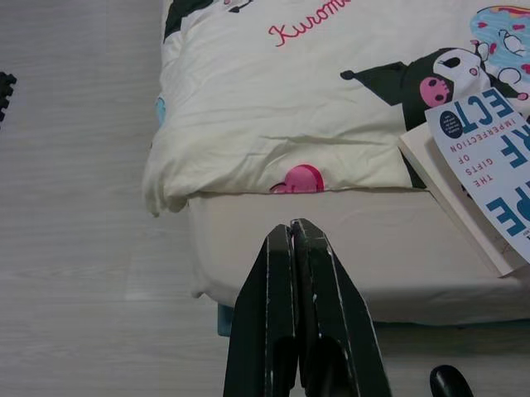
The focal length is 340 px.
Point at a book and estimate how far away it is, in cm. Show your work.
Position in the image: (418, 146)
Opposite edges: (409, 131), (510, 271)
Size in the image = √((510 − 409)² + (271 − 131)²) = 173 px
Real size ≈ 19.4 cm
Distance = focal length × real size / size in the image = 340 × 19.4 / 173 = 38.1 cm
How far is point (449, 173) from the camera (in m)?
0.411
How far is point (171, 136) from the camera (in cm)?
46.8
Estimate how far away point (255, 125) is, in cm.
43.2
